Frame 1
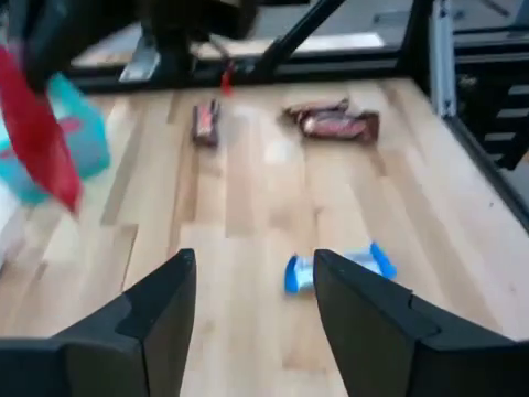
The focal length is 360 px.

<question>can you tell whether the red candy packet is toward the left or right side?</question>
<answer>Left.</answer>
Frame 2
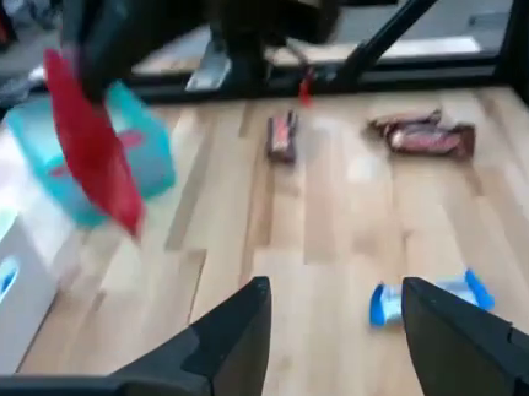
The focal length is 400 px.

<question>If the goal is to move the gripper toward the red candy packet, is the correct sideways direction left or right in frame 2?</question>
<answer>Left.</answer>
